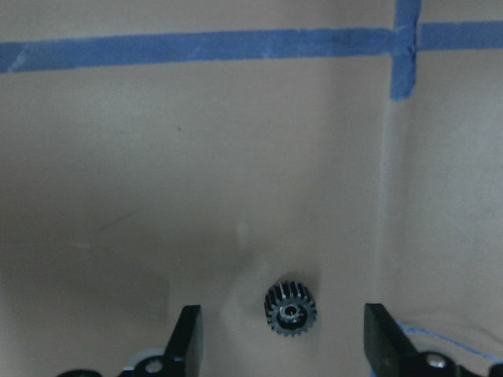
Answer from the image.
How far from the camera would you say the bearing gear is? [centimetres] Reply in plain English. 15.6 centimetres.
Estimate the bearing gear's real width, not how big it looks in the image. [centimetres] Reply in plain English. roughly 2.1 centimetres
